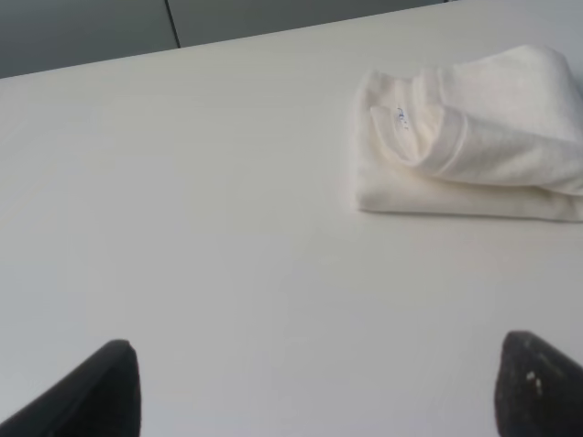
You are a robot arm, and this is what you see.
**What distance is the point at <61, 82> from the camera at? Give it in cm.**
62.2 cm

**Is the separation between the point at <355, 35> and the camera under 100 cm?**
yes

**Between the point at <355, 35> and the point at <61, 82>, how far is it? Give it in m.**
0.333 m

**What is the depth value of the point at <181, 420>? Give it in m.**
0.377 m

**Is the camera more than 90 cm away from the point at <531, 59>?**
no

